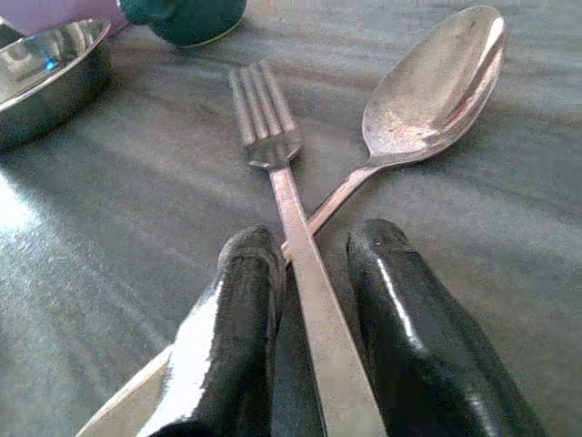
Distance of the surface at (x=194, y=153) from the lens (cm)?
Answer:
17.2 cm.
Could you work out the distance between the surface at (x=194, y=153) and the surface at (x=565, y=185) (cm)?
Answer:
14.3 cm.
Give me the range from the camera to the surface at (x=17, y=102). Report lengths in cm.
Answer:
20.0 cm.
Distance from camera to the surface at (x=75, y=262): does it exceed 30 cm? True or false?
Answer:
False.
